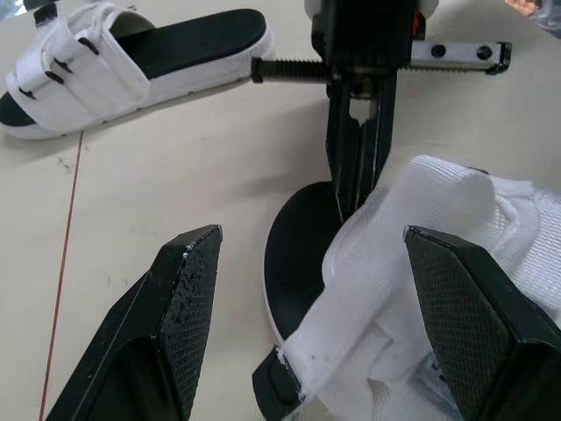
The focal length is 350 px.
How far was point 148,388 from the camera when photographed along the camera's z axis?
6.1 cm

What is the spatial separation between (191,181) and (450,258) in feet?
0.68

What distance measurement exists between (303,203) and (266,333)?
7.5 cm

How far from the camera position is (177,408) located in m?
0.07

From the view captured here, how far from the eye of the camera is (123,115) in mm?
307

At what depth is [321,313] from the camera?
0.13m

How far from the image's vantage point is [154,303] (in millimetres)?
64

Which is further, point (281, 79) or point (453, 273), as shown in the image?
point (281, 79)

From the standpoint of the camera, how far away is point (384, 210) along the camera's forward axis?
117mm

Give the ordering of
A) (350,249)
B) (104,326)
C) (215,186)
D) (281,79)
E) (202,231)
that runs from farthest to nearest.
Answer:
(215,186), (281,79), (350,249), (202,231), (104,326)

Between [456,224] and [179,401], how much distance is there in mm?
90

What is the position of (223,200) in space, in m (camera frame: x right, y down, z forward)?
(-0.039, -0.007, 0.236)

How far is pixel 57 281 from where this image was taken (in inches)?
9.04

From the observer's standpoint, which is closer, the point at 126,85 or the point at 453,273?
the point at 453,273

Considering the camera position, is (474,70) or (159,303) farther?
(474,70)

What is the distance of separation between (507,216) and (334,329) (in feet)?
0.23

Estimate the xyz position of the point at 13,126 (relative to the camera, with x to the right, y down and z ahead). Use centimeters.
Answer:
(-23.3, -7.3, 29.6)

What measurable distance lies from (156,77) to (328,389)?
273mm

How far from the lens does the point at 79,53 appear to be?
0.25m

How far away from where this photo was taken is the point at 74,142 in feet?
1.00

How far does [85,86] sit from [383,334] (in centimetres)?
28.7

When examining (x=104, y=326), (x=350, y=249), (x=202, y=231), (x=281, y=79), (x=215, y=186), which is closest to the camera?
(x=104, y=326)

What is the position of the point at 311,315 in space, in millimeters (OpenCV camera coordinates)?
(11, 39, 130)
